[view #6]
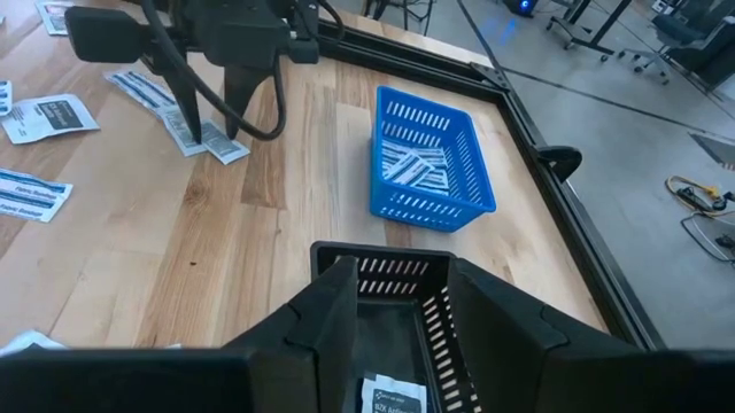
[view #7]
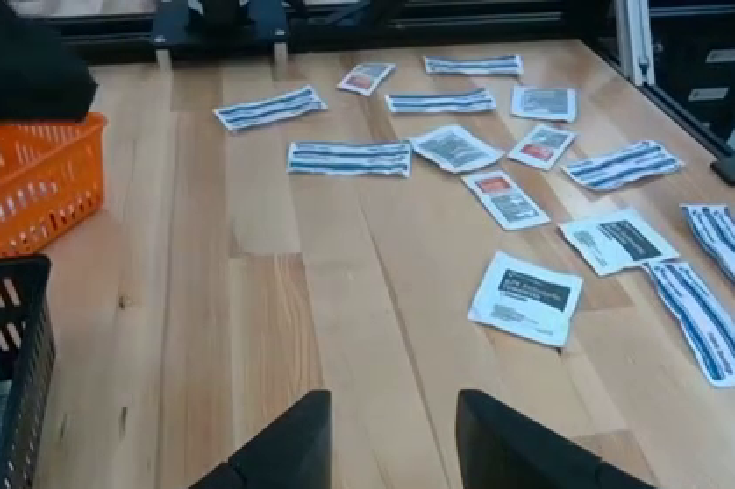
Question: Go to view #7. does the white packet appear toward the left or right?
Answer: right

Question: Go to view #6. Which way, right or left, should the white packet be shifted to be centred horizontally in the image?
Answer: right

